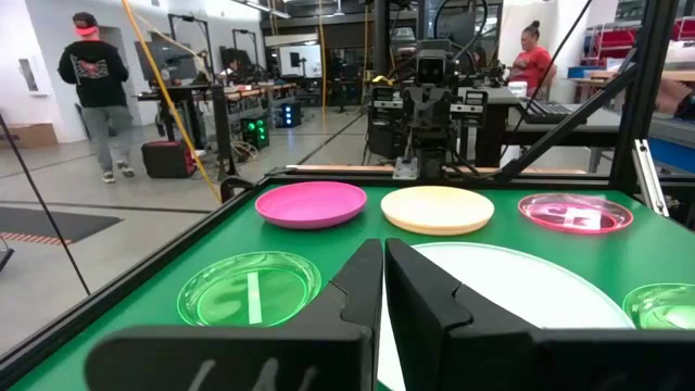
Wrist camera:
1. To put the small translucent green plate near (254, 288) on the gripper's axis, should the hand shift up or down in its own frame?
Down
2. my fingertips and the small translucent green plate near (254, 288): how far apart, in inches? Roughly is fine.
About 13 in
